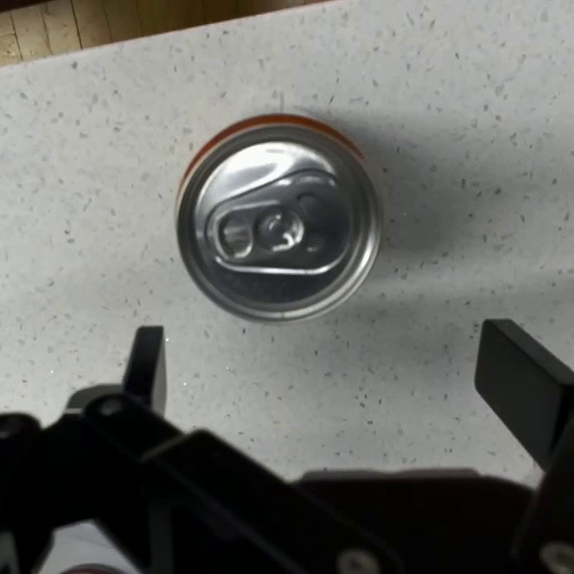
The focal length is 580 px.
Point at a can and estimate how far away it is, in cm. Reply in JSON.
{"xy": [280, 204], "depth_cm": 14.9}
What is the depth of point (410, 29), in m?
0.226
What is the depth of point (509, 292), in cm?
25.6
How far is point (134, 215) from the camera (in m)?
0.260
